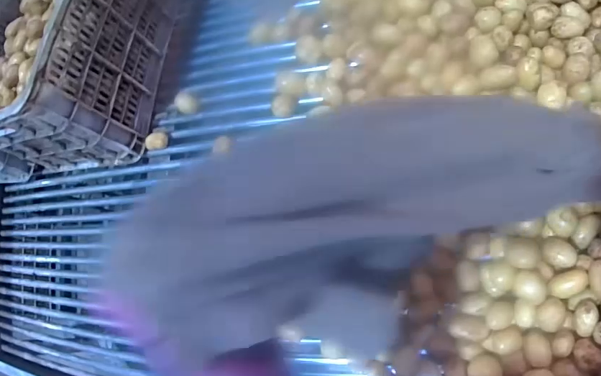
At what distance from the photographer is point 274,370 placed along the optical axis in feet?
0.786

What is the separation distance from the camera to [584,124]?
329mm

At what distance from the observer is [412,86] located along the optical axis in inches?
23.70

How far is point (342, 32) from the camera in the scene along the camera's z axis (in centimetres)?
66.9

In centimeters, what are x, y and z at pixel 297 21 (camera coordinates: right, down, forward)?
(-2.1, -27.3, 70.8)

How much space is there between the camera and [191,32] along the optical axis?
80.7cm

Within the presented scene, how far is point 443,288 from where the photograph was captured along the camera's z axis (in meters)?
0.531

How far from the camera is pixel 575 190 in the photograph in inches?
13.22

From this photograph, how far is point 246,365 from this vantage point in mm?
227

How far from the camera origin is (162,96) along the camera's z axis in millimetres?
829
